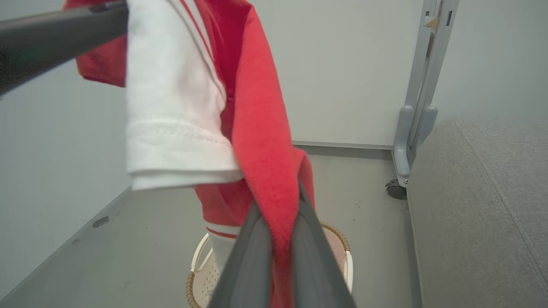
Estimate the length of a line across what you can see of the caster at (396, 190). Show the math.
Physical size ≈ 6.7 cm
Endpoints: (388, 182), (403, 198)
Size in the image = √((403 − 388)² + (198 − 182)²) = 22 px
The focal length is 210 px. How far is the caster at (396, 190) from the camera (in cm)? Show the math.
Depth = focal length × physical size / size in the image = 210 × 6.7 / 22 = 64.0 cm
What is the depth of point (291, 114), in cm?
81.9
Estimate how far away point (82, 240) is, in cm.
72.1
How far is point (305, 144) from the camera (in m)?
0.886
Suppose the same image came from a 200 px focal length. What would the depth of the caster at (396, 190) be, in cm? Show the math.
Depth = focal length × physical size / size in the image = 200 × 6.7 / 22 = 60.9 cm
